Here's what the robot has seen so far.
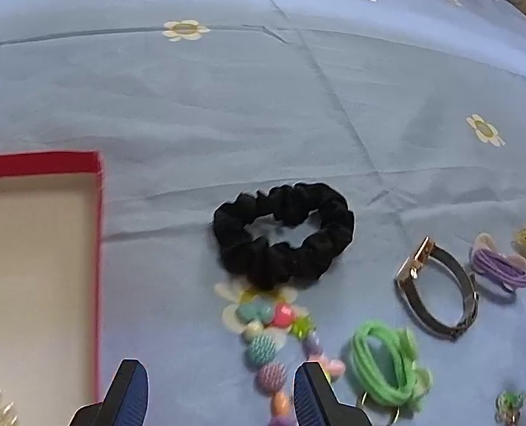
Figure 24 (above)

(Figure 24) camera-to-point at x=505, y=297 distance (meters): 0.257
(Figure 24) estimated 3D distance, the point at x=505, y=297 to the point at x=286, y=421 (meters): 0.192
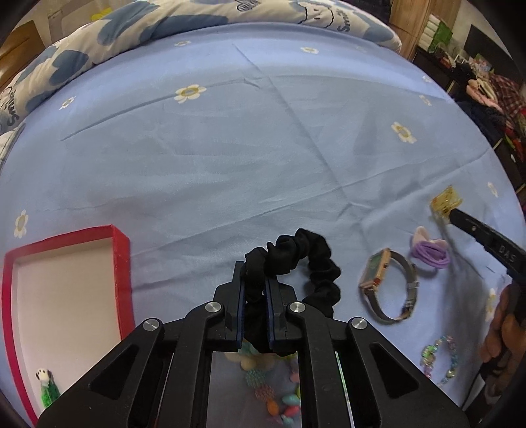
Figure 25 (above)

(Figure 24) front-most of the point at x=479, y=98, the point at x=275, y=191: point at x=275, y=191
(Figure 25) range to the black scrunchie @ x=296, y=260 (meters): 0.120
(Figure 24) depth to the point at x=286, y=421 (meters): 0.170
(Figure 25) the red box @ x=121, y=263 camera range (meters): 0.123
